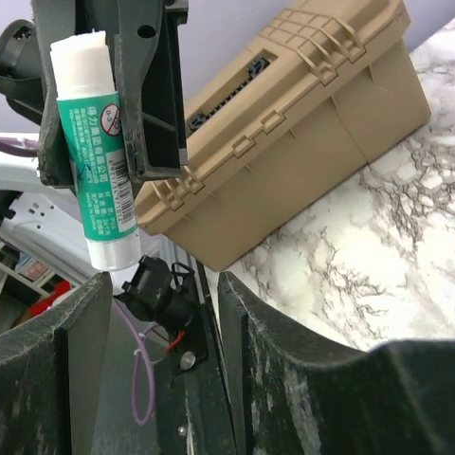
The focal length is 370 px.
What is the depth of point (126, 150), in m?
0.116
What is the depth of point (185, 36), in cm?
66.4
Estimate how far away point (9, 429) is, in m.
0.062
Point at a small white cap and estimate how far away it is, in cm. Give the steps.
Pixel: (81, 56)
Opposite edges: (76, 35), (87, 97)
Apparent size = √((87 - 76)² + (97 - 35)²) = 63 px
Actual size ≈ 1.8 cm
Depth = focal length × actual size / apparent size = 370 × 1.8 / 63 = 10.6 cm
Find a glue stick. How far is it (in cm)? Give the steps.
Pixel: (87, 97)
Opposite edges: (75, 36), (121, 270)
Apparent size = √((121 - 75)² + (270 - 36)²) = 238 px
Actual size ≈ 7.4 cm
Depth = focal length × actual size / apparent size = 370 × 7.4 / 238 = 11.5 cm
